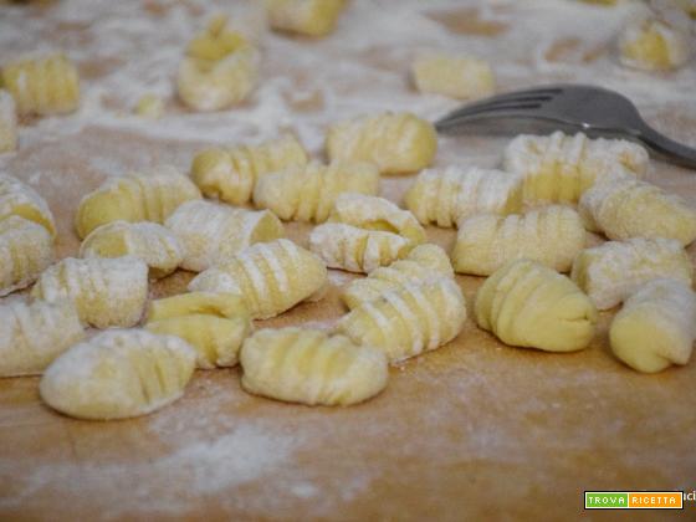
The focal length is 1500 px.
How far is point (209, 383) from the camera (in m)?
0.308
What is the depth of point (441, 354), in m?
0.317
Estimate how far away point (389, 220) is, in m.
0.355
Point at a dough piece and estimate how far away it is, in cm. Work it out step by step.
Position in the image: (118, 375)
Endpoints: (39, 390), (194, 359)
Size in pixels = sqrt((194 - 39)^2 + (390 - 359)^2) = 158 px
Real size: about 3.1 cm
Distance = focal length * real size / size in pixels = 1500 * 3.1 / 158 = 29.4 cm
